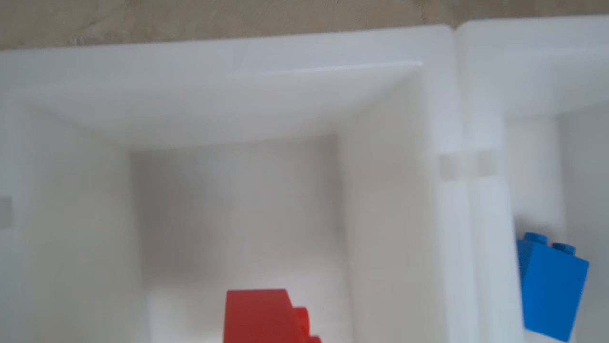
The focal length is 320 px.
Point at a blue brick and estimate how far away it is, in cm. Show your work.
Location: (553, 271)
Edge pixels: (533, 331), (555, 243)
Span in the image = √((555 − 533)² + (331 − 243)²) = 91 px
Real span ≈ 4.1 cm
Depth = focal length × real span / span in the image = 320 × 4.1 / 91 = 14.4 cm
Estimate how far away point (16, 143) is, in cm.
7.7
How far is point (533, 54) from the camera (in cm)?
8.7
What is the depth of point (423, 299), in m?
0.093
